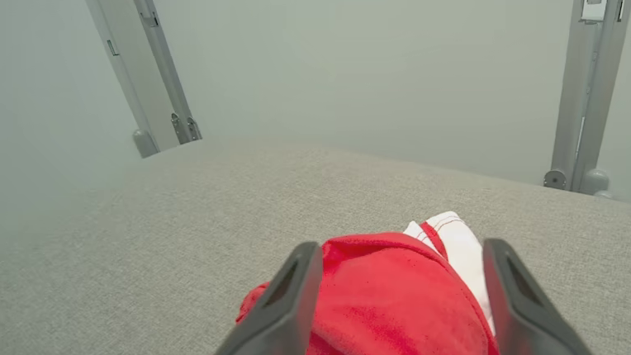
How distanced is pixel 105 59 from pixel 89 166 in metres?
0.252

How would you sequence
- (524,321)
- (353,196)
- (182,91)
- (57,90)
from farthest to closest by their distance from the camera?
(182,91) > (57,90) > (353,196) > (524,321)

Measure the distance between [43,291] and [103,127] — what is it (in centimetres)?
79.6

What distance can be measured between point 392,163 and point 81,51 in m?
0.847

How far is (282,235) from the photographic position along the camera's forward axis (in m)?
0.353

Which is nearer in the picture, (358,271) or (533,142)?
(358,271)

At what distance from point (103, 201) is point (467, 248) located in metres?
0.410

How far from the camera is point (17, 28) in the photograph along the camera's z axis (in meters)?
0.919

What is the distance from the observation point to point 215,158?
22.00 inches

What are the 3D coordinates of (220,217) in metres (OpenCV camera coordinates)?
(-0.087, 0.039, 0.401)

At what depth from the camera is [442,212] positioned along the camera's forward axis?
343 millimetres

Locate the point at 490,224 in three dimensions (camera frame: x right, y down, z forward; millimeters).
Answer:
(144, 38, 317)

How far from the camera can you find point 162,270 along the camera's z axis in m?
0.345

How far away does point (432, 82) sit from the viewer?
0.721 m

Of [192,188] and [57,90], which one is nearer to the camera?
[192,188]

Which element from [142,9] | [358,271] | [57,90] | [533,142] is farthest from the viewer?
[142,9]

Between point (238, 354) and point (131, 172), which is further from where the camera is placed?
point (131, 172)

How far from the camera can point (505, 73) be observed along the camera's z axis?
2.076 ft

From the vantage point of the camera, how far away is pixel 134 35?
1103 millimetres

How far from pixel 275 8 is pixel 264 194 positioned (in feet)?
1.866

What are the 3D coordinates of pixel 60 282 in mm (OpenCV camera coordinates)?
(-207, 88, 363)

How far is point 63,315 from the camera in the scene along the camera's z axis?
0.325 metres

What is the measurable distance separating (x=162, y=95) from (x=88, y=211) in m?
0.748
